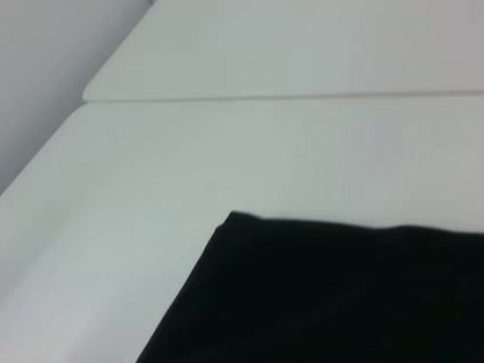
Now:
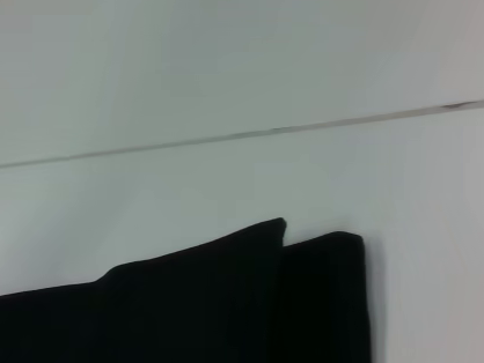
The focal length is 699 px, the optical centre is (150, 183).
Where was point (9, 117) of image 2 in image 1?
[247, 42]
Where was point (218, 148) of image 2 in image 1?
out of view
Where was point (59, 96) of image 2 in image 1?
[310, 21]
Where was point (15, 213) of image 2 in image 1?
[260, 150]
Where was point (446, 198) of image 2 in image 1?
out of view
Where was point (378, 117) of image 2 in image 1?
out of view
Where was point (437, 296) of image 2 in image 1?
out of view
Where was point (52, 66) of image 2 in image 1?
out of view
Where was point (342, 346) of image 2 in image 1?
out of view
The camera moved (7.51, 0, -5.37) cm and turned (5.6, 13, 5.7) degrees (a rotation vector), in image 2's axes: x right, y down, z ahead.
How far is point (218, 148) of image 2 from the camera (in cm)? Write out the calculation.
In image 1: out of view, so can't triangulate
Estimated depth ≈ 48.7 cm
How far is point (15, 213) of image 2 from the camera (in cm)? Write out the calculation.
In image 1: (260, 150)
Lens distortion: small
With the camera's turn undone = (260, 150) rotated by (-5.6, -13, -5.7) degrees = (100, 216)
Shift in x = 100 − 15 = 85 px
Pixels from centre = 100 − 150 = -50 px
Depth = (focal length × move right − pixels from centre × move ahead) ÷ shift = (699 × 7.51 − (-50) × (-5.37)) ÷ 85 = (5249.49 − 268.5) ÷ 85 = 4980.99 ÷ 85 = 58.6 cm
